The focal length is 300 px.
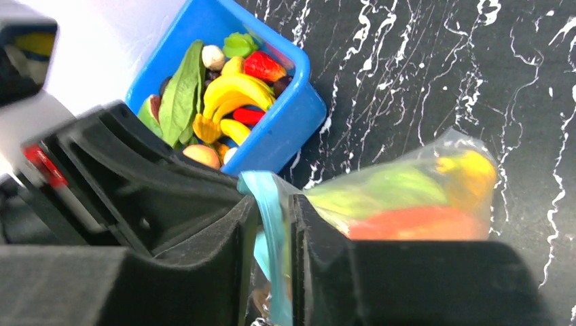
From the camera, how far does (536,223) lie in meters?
0.284

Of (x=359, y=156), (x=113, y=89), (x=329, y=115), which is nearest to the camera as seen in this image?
(x=359, y=156)

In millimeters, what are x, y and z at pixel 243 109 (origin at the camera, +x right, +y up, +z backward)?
(-81, 103, -535)

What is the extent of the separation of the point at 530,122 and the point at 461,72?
98 millimetres

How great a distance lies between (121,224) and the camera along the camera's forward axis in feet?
0.491

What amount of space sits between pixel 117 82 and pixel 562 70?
71.3 centimetres

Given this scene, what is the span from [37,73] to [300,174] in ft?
1.157

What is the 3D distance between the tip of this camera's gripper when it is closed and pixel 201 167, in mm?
59

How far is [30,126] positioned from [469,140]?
1.268ft

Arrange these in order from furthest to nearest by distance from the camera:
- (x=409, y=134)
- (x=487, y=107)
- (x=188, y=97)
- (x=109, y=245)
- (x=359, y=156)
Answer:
(x=188, y=97) > (x=359, y=156) > (x=409, y=134) > (x=487, y=107) > (x=109, y=245)

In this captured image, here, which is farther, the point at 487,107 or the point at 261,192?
the point at 487,107

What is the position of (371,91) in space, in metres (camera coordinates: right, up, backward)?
(0.121, 0.109, -0.428)

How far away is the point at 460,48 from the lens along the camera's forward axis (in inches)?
14.58

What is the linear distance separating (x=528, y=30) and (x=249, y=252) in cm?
40.3

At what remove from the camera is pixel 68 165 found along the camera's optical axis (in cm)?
13.3

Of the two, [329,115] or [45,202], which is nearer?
[45,202]

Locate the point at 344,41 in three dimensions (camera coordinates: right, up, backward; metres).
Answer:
(0.092, 0.205, -0.481)

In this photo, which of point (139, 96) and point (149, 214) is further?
point (139, 96)

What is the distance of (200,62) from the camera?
0.570m

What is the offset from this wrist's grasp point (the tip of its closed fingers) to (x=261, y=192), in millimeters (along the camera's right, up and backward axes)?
(-7, 2, -16)

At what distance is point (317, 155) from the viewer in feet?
1.490

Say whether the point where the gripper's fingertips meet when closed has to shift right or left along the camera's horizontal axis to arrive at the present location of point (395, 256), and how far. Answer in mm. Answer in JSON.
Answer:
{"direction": "right", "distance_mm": 20}

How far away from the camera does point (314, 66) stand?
1.654 ft

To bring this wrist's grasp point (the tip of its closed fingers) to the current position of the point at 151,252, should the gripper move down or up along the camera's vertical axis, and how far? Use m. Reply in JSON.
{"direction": "down", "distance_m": 0.030}

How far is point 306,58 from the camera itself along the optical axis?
350 millimetres

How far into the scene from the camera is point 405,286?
1.22 inches
